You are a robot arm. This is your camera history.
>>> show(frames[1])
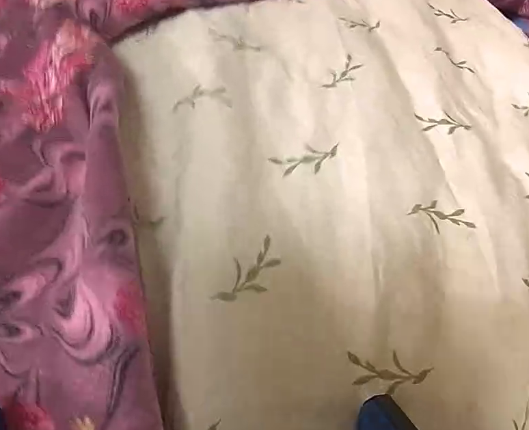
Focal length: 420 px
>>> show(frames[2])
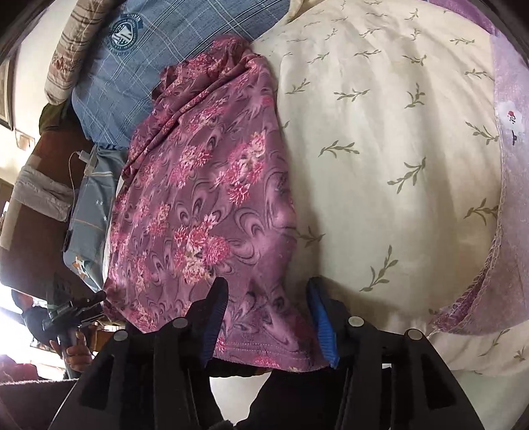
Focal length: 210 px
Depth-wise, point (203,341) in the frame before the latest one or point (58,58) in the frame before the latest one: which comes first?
point (203,341) in the frame before the latest one
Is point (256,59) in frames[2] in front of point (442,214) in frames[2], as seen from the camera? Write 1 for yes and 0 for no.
0
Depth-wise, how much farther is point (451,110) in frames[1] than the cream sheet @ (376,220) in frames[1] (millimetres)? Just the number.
34
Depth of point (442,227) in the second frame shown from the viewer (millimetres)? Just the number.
74
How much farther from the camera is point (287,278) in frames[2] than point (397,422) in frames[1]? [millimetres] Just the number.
32
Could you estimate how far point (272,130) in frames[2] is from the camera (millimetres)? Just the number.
146
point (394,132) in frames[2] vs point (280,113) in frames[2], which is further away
point (280,113) in frames[2]
